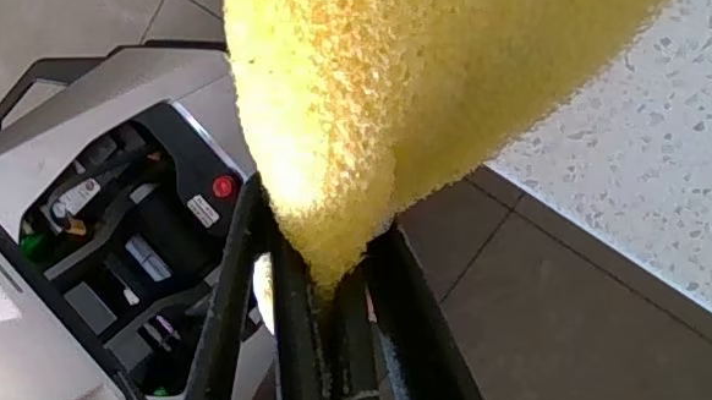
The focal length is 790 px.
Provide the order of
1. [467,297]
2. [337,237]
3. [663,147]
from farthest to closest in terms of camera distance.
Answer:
[467,297], [663,147], [337,237]

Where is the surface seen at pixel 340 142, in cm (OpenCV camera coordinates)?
(-0.2, -0.7, 10.2)

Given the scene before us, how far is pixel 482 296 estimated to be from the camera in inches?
55.00

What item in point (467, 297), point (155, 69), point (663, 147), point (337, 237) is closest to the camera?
point (337, 237)

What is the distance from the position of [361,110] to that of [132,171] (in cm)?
116.3

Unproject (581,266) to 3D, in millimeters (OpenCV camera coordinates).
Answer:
(360, 111, 1351)

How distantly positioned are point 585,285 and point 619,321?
0.08 m

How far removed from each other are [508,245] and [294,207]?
129.2 centimetres

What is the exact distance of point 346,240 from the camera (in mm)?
107

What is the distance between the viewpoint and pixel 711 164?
321 millimetres

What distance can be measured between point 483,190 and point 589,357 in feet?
1.09

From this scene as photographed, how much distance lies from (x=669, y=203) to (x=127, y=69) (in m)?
0.93

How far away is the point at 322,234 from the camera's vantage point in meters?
0.11

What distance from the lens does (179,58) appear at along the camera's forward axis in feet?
3.52

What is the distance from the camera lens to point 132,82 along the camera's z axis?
1105 millimetres

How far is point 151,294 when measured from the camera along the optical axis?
1.18 meters

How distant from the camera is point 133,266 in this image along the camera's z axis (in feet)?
3.91

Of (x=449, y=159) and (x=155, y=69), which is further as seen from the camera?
(x=155, y=69)

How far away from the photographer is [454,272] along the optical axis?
140.7cm

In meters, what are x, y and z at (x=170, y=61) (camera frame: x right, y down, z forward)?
(-0.264, -0.193, 1.085)

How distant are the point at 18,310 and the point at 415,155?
31.5cm
